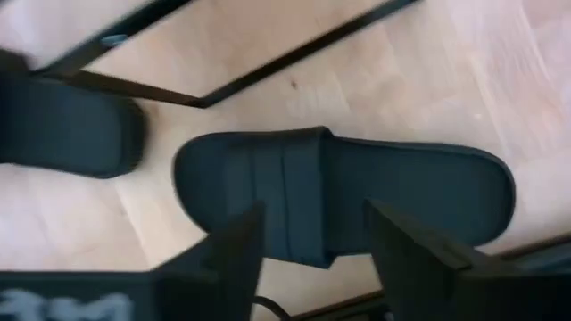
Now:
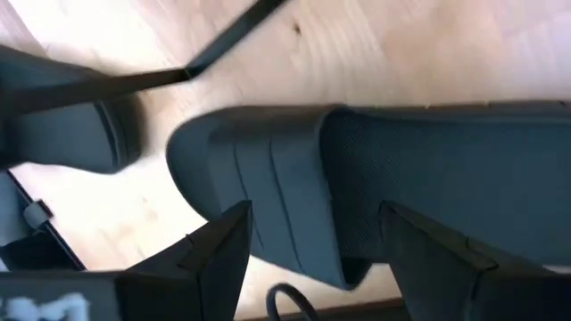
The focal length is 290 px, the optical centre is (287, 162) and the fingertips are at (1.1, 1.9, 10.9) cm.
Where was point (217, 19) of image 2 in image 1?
[236, 69]
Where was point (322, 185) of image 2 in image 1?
[321, 187]
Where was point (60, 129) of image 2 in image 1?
[60, 129]
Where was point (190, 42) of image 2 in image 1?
[210, 82]
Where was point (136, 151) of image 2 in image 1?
[134, 161]
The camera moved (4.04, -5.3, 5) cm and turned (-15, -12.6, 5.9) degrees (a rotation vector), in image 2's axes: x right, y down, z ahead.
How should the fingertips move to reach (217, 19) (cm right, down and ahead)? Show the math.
Same point in image 1: (236, 69)
Lens distortion: small
Corrected for the turn = (236, 69) rotated by (15, 12.6, -5.9) degrees = (284, -19)
Disparity in x = 284 − 217 = 67 px
Pixels from centre = 284 − 287 = -3 px
Depth = (focal length × move right − pixels from centre × move ahead) / disparity = (290 × 4.04 − (-3) × 5) / 67 = (1171.6 − (-15)) / 67 = 1186.6 / 67 = 17.7 cm
Right of the camera = (x − centre x) × depth / focal length = (217 − 287) × 17.7 / 290 = -4.3 cm
Down from the camera = (y − centre y) × depth / focal length = (19 − 162) × 17.7 / 290 = -8.7 cm
From the fingertips = (right, down, depth) − fingertips = (-4.3, -8.7, 17.7) − (1.1, 1.9, 10.9) = (-5.4, -10.6, 6.8) cm
Between the fingers? no
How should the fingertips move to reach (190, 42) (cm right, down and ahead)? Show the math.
Same point in image 1: (210, 82)
Lens distortion: small
Corrected for the turn = (210, 82) rotated by (15, 12.6, -5.9) degrees = (259, 3)
Disparity in x = 259 − 190 = 69 px
Pixels from centre = 259 − 287 = -28 px
Depth = (focal length × move right − pixels from centre × move ahead) / disparity = (290 × 4.04 − (-28) × 5) / 69 = (1171.6 − (-140)) / 69 = 1311.6 / 69 = 19.0 cm
Right of the camera = (x − centre x) × depth / focal length = (190 − 287) × 19.0 / 290 = -6.4 cm
Down from the camera = (y − centre y) × depth / focal length = (42 − 162) × 19.0 / 290 = -7.9 cm
From the fingertips = (right, down, depth) − fingertips = (-6.4, -7.9, 19.0) − (1.1, 1.9, 10.9) = (-7.5, -9.8, 8.1) cm
Between the fingers? no
